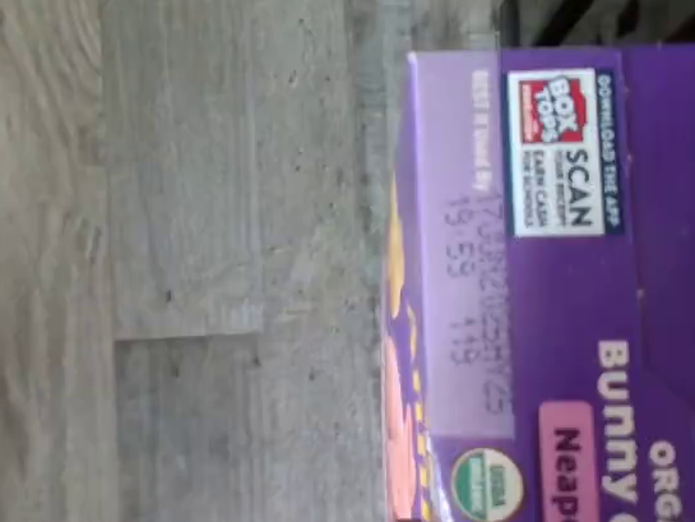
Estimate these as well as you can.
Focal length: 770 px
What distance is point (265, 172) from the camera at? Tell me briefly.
Depth: 443mm.
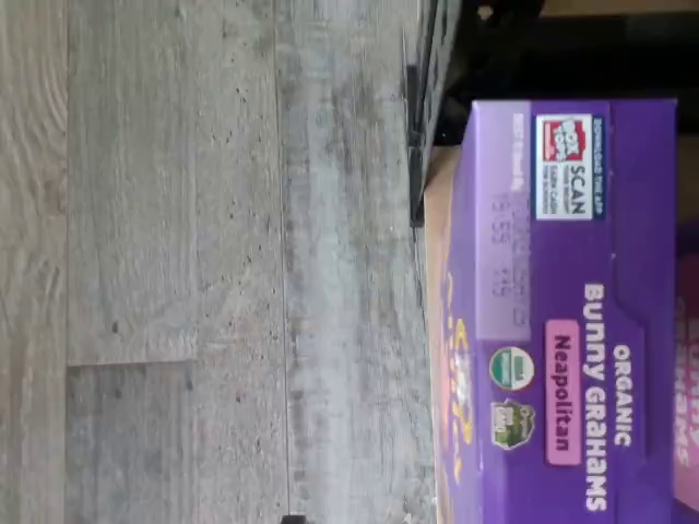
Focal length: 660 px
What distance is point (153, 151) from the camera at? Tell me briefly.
Depth: 444mm.
